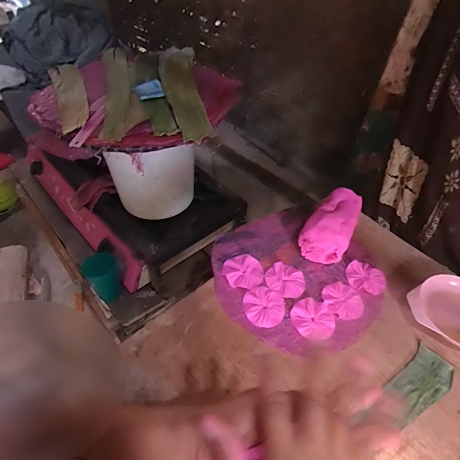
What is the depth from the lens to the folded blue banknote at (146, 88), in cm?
69.0
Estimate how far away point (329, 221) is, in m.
0.637
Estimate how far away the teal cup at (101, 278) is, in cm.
78.2
